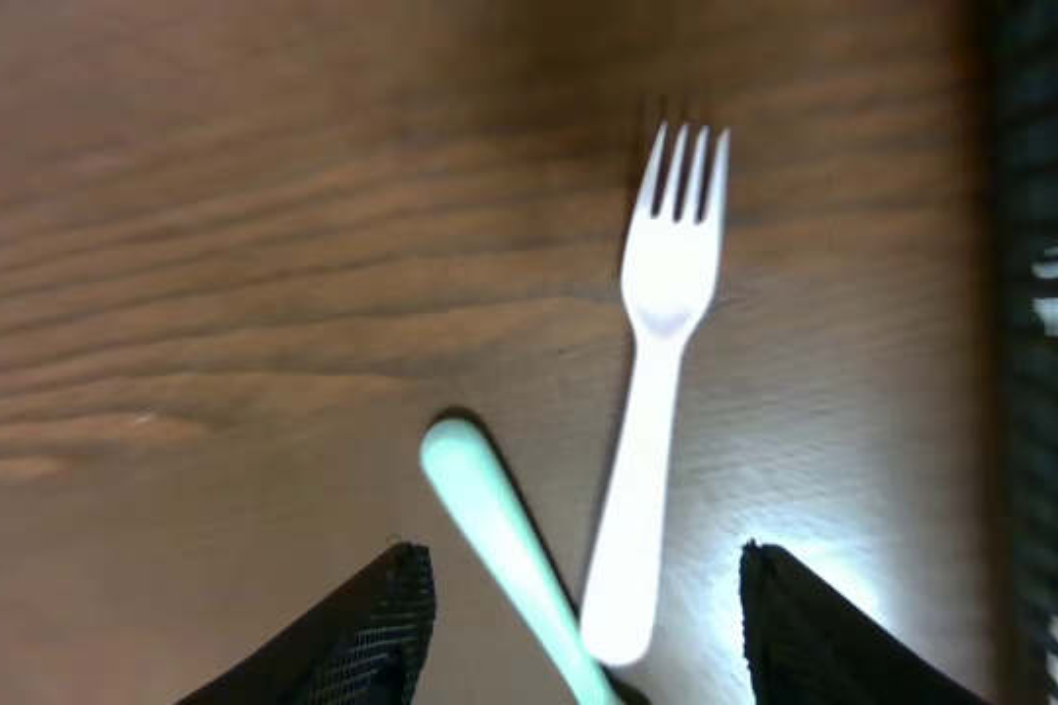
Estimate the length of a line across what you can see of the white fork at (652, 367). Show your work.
Real size ≈ 14.4 cm
Endpoints: (604, 662), (680, 204)
Apparent size = sqrt((680 - 604)^2 + (662 - 204)^2) = 464 px
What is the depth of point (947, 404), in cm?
17.8
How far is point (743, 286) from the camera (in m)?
0.180
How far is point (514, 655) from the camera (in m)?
0.213
